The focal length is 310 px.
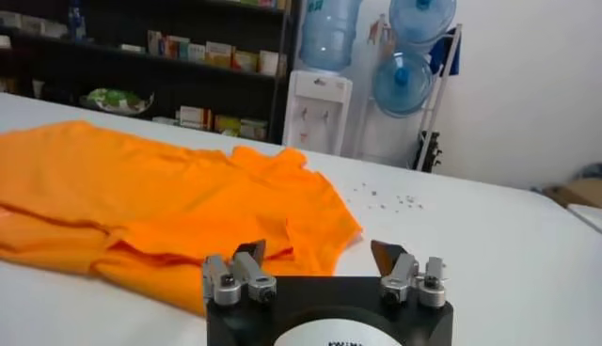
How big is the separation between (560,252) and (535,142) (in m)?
1.761

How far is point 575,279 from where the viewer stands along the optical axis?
335 millimetres

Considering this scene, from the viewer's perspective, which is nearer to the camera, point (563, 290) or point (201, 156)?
point (563, 290)

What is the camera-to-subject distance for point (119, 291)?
232mm

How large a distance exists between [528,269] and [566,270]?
0.171 feet

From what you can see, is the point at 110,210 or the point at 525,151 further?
the point at 525,151

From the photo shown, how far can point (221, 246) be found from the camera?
298mm

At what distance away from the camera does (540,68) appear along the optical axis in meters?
1.653

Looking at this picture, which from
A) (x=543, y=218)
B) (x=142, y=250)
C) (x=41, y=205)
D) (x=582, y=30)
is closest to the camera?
(x=142, y=250)

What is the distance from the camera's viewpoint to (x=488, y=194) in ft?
1.786

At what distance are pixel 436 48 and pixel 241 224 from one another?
140.8cm

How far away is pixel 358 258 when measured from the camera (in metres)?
0.316

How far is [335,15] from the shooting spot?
4.556 feet

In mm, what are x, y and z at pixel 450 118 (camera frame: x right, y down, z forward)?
(855, -325, 1801)

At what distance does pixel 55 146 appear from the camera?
458 millimetres

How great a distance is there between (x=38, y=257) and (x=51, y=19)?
2279 millimetres

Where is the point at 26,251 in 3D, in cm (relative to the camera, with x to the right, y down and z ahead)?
(-23.0, 6.4, 25.3)

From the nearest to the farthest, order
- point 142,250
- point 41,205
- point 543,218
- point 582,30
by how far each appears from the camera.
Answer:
point 142,250 → point 41,205 → point 543,218 → point 582,30

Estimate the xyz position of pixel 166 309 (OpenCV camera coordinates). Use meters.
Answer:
(-0.101, 0.099, 0.223)

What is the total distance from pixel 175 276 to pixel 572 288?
1.298ft

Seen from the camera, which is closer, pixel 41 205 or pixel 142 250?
pixel 142 250

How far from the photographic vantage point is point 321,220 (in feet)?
1.208

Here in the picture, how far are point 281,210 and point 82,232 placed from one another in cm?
20.4
